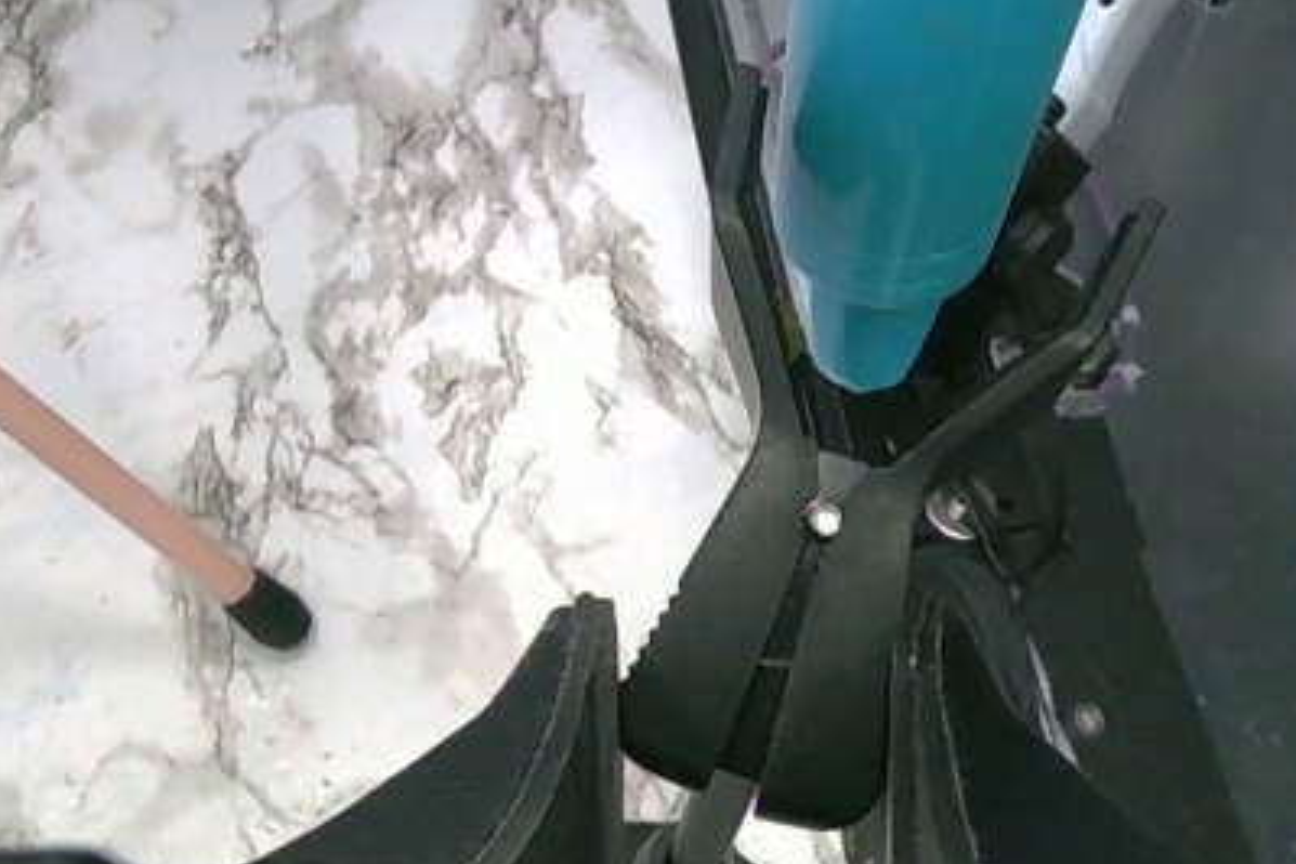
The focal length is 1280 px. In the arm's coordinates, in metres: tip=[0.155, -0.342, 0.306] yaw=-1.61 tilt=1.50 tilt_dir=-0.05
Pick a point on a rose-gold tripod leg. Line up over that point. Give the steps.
Rose-gold tripod leg: pixel (258, 599)
Where the gripper would land: (771, 638)
Error right in the picture ≈ -0.137 m
Error up in the picture ≈ 0.137 m
Picture right, in the arm's axes = (cos(yaw), sin(yaw)) = (cos(-1.61), sin(-1.61)) = (-0.039, -0.999)
Picture up, in the arm's axes = (-sin(yaw), cos(yaw)) = (0.999, -0.039)
Move = error right · picture right + error up · picture up = -0.137 · (-0.039, -0.999) + 0.137 · (0.999, -0.039) = (0.142, 0.132) m
New position = tip + move = (0.155, -0.342) + (0.142, 0.132) = (0.297, -0.210) m
Length of the move = √(0.142² + 0.132²) = 0.194 m
Lined up before the move (within 0.02 m)? 0.194 ≥ 0.02, so no
